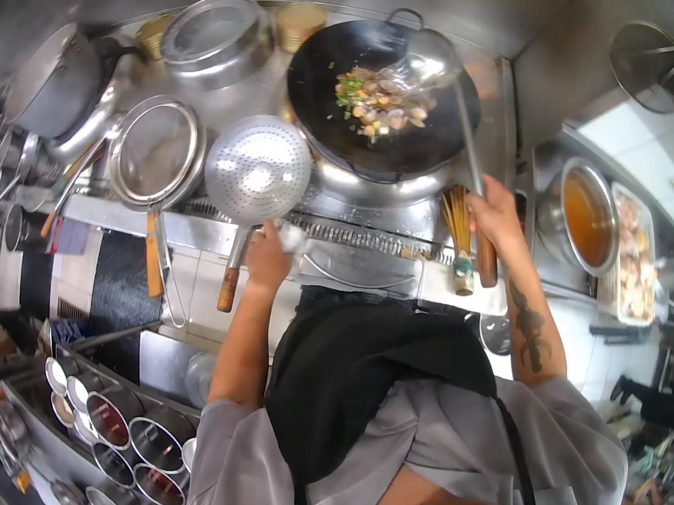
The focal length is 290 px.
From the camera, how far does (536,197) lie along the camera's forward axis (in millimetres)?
627

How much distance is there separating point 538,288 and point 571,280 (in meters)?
0.483

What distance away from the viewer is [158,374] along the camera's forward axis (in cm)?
109.7

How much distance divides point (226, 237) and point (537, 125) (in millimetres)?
906

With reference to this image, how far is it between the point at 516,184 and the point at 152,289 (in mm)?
971

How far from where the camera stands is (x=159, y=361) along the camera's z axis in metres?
1.117

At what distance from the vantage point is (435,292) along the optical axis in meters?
0.651

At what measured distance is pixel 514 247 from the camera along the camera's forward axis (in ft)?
1.133

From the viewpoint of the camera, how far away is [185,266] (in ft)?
4.588

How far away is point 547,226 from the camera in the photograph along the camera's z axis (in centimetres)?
57.0

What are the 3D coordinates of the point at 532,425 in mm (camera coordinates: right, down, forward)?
(175, 155, 178)

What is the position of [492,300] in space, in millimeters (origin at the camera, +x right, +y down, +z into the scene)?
(396, 120, 646)

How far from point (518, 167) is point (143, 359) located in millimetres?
1760

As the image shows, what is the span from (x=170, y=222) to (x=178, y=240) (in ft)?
0.161

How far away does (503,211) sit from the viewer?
1.162 feet

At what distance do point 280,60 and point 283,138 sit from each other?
34.6 cm

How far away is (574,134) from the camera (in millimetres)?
497

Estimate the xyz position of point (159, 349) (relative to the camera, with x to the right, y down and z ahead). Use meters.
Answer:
(-0.857, 0.454, 1.129)
